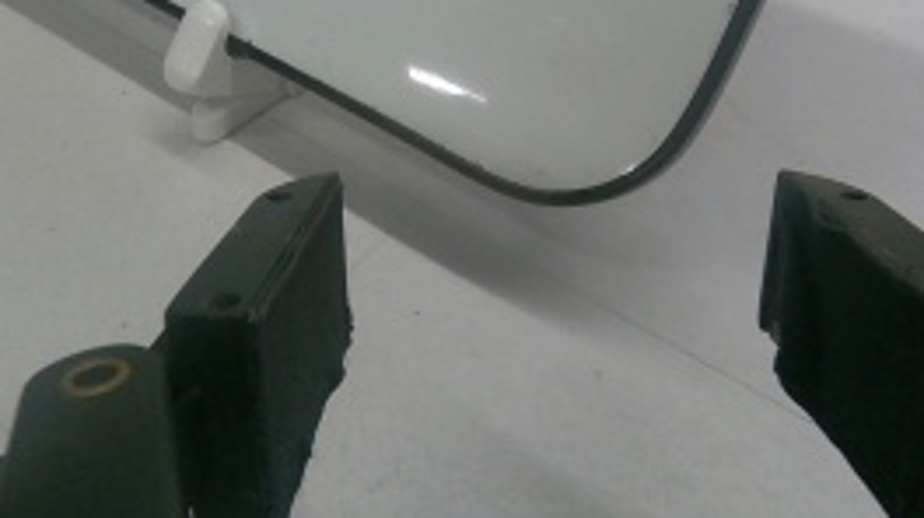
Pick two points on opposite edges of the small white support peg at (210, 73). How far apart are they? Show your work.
Real size ~ 2.8 cm
Endpoints: (180, 33), (245, 120)
Size in pixels = sqrt((245 - 180)**2 + (120 - 33)**2) = 109 px
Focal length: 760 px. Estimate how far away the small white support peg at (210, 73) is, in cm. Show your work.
Distance from the camera = focal length * real size / size in pixels = 760 * 2.8 / 109 = 19.5 cm
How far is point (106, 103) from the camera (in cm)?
20.5
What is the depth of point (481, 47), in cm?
15.7
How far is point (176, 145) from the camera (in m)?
0.196
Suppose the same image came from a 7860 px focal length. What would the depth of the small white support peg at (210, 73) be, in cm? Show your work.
Distance from the camera = focal length * real size / size in pixels = 7860 * 2.8 / 109 = 201.9 cm
